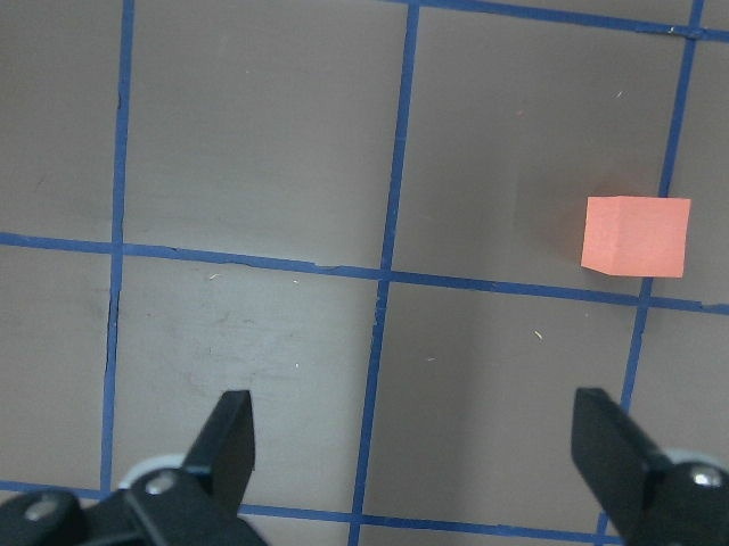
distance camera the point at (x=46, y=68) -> roughly 0.456 m
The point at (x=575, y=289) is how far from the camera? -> roughly 0.489 m
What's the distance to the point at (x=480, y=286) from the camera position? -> roughly 0.487 m
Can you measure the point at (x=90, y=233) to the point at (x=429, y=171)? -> roughly 0.307 m
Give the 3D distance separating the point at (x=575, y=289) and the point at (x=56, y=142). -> roughly 0.481 m
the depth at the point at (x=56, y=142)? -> roughly 0.464 m
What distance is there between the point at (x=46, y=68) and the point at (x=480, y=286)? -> roughly 0.424 m
